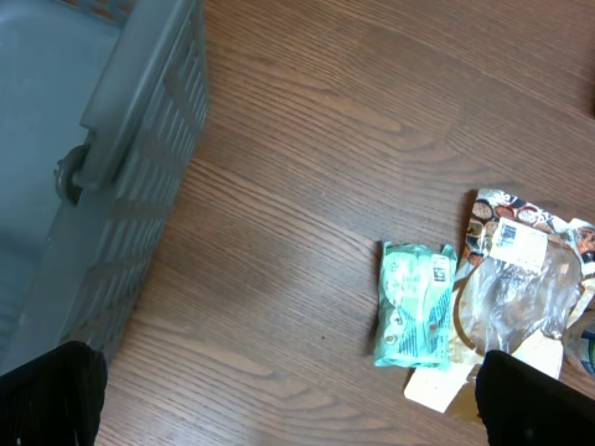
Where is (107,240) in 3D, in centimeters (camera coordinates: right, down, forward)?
(-9.8, 0.9, 20.4)

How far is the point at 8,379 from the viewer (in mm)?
69

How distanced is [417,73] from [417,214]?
14.7 cm

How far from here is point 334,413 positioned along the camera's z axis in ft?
1.34

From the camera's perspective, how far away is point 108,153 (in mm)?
159

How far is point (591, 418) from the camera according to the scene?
0.06 m

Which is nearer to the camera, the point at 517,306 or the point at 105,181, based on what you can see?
the point at 105,181

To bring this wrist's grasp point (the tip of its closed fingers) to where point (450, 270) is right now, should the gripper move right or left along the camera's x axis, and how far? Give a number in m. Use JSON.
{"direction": "right", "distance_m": 0.154}

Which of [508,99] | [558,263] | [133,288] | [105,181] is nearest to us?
[105,181]

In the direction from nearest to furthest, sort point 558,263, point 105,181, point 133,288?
point 105,181 < point 133,288 < point 558,263

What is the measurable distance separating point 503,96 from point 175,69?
0.35m

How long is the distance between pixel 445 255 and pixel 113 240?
31.2cm

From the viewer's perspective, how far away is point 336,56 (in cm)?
41.6

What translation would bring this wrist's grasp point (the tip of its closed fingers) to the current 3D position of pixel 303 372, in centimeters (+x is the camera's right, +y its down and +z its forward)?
(0.9, 11.7, 31.2)

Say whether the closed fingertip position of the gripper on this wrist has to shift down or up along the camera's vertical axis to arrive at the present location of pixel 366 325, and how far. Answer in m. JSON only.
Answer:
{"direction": "down", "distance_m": 0.070}

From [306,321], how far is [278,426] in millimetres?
110

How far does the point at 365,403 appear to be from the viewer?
0.41 m

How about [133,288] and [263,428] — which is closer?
[133,288]

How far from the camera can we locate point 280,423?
1.327 ft

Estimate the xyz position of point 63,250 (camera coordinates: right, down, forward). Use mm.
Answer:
(-95, 11, 160)

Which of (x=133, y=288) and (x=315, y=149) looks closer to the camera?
(x=133, y=288)

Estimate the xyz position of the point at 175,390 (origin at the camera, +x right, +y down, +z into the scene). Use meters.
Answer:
(-0.122, 0.168, 0.398)

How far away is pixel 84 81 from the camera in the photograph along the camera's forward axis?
380 mm

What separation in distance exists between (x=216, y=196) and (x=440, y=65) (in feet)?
0.89

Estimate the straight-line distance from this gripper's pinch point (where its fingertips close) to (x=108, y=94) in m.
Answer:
0.13

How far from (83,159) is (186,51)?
0.11 meters

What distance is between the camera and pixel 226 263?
0.40m
